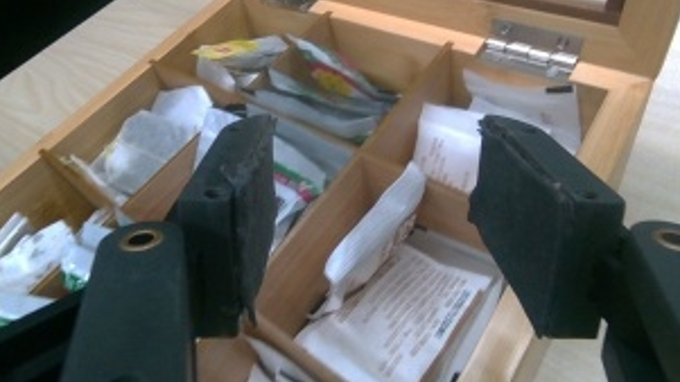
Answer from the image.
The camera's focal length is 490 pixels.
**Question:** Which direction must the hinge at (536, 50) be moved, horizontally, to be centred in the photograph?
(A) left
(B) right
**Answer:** A

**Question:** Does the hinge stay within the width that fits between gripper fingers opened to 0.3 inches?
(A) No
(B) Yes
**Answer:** A

